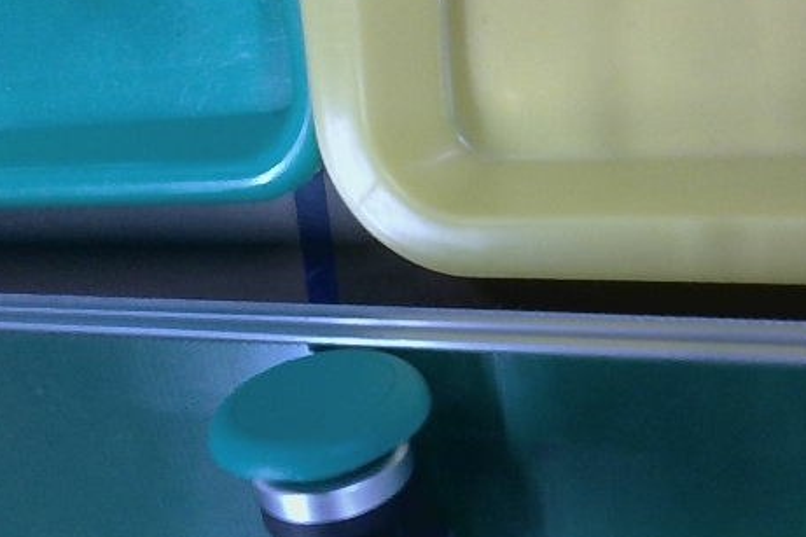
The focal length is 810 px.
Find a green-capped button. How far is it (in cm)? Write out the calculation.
Position in the image: (322, 415)
Endpoints: (211, 446), (427, 388)
Apparent span = √((427 − 211)² + (446 − 388)²) = 224 px
Physical span ≈ 4.1 cm
Distance = focal length × physical span ÷ apparent span = 810 × 4.1 ÷ 224 = 14.8 cm
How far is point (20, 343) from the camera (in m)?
0.189
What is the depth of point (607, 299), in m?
0.193
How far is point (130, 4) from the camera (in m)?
0.224
